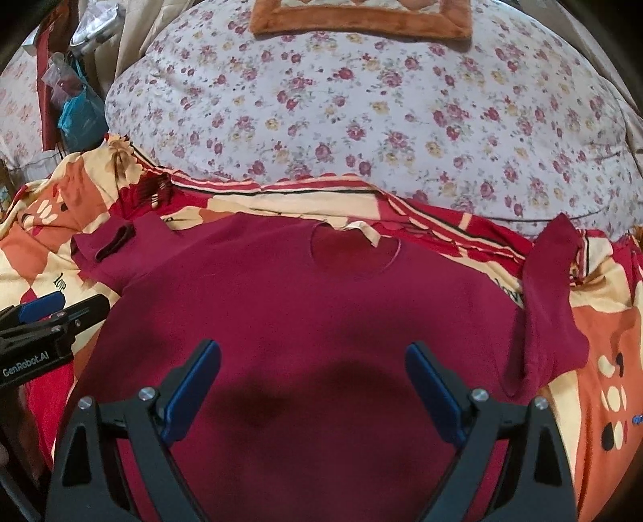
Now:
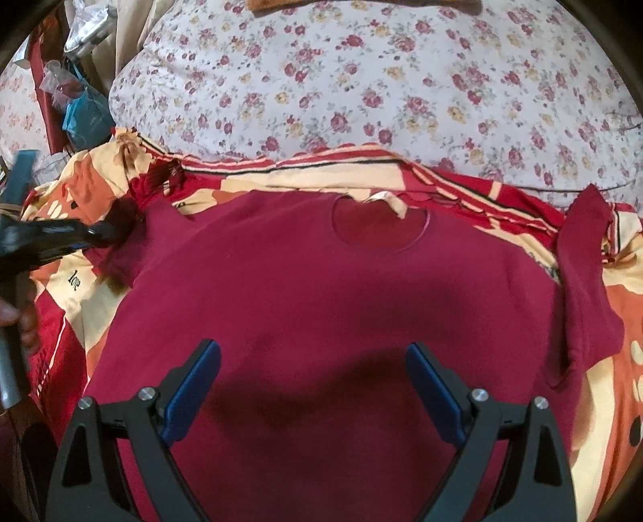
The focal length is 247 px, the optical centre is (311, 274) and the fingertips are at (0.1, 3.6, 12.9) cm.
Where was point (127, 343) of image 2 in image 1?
[116, 347]
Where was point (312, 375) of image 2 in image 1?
[295, 382]
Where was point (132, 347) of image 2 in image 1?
[122, 350]
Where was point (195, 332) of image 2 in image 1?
[183, 339]
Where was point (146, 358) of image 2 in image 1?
[135, 362]
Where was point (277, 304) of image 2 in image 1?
[260, 318]
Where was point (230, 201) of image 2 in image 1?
[216, 221]
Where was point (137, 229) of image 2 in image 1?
[126, 239]
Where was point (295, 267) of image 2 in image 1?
[276, 286]
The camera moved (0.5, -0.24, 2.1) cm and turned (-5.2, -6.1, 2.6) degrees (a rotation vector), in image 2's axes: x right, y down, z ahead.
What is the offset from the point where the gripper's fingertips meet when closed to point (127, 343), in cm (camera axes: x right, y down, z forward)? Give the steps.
In image 1: (116, 347)
Lens distortion: too large to triangulate
Depth by eye ≈ 15.1 cm
Right of the camera ≈ -14.7 cm
Down from the camera ≈ 5.5 cm
Offset = (right, down, depth) - fingertips = (-14.7, 5.5, 15.1) - (0.1, 3.6, 12.9) = (-14.8, 1.9, 2.2) cm
Would closing now pinch that exact spot? no
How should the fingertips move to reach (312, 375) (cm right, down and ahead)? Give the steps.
In image 1: (295, 382)
Lens distortion: too large to triangulate
Depth by eye ≈ 13.2 cm
Right of the camera ≈ 0.1 cm
Down from the camera ≈ 5.8 cm
Offset = (right, down, depth) - fingertips = (0.1, 5.8, 13.2) - (0.1, 3.6, 12.9) = (0.0, 2.2, 0.3) cm
Would closing now pinch that exact spot? no
